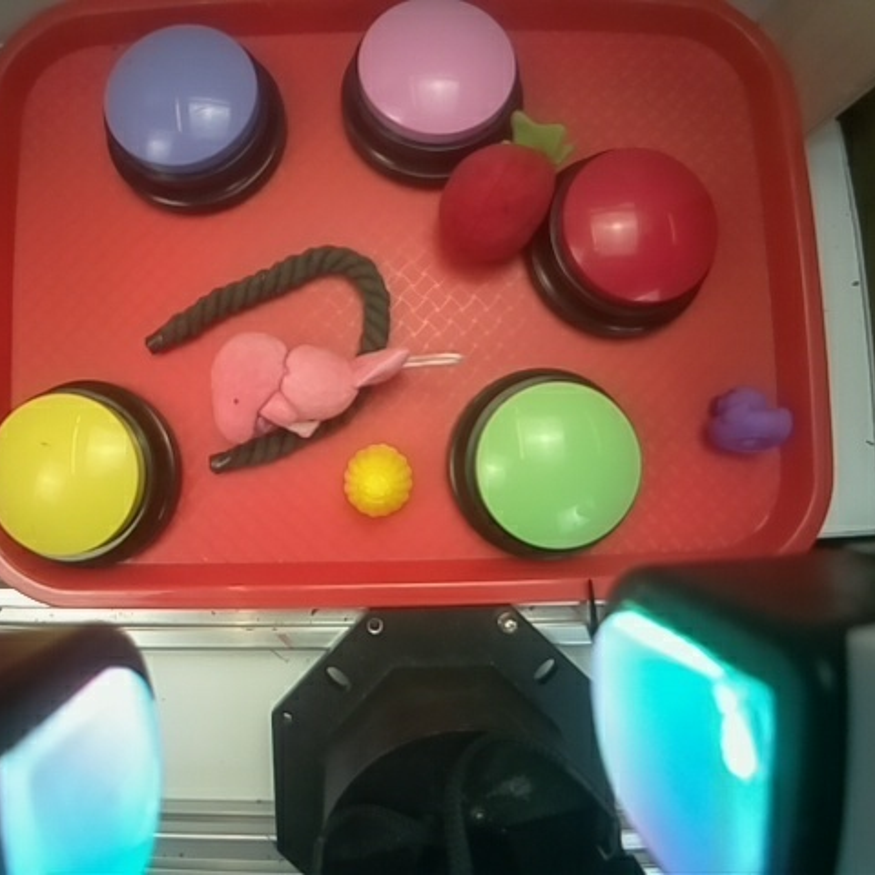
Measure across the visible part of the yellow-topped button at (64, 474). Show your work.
Real span ~ 6.8 cm
Edges: (8, 531), (122, 417)
Apparent span = sqrt((122 - 8)**2 + (531 - 417)**2) = 161 px
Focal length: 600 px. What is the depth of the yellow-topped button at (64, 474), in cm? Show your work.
Distance = focal length * real span / apparent span = 600 * 6.8 / 161 = 25.3 cm
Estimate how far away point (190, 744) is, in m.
0.280
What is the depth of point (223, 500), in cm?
28.6
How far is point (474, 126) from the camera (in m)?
0.270
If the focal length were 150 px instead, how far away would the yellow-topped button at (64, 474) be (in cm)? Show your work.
Distance = focal length * real span / apparent span = 150 * 6.8 / 161 = 6.3 cm
